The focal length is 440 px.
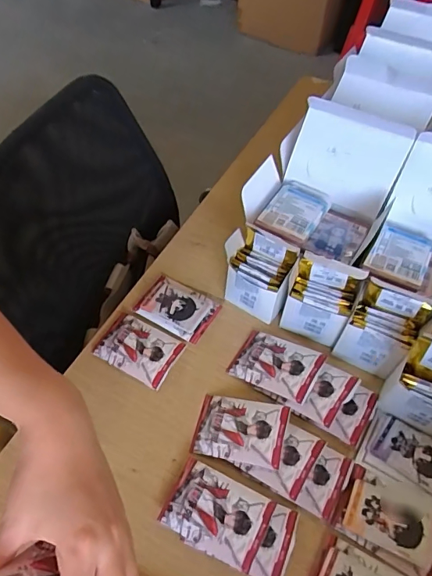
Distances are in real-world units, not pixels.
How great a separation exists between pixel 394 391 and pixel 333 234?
0.682ft

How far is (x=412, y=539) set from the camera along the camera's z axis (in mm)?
443

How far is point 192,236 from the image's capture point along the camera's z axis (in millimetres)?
705

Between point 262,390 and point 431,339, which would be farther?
point 262,390

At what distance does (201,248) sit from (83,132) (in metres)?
0.24

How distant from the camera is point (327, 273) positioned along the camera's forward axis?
537 millimetres

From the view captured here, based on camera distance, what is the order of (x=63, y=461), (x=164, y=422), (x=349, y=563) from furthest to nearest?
1. (x=164, y=422)
2. (x=349, y=563)
3. (x=63, y=461)

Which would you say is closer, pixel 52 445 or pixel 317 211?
pixel 52 445

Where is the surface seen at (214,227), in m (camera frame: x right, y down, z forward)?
(-0.005, -0.096, 0.710)

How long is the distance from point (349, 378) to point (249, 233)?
0.22 m

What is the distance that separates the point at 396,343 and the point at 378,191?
200mm

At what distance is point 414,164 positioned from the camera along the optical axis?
0.57 metres

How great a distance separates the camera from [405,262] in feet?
1.78

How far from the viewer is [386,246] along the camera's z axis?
22.00 inches

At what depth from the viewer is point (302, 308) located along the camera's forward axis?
55.1 cm

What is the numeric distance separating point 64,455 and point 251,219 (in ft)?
1.29

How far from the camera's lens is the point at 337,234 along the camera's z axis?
1.929ft

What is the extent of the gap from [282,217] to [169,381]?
0.26 m

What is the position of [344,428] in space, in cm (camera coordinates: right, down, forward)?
(14.6, 16.2, 51.5)

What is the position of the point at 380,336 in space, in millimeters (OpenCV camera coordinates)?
(185, 56, 515)

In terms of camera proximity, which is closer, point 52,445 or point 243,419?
point 52,445

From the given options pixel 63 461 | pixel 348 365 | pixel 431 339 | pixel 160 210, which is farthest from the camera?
pixel 160 210

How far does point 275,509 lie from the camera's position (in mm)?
457
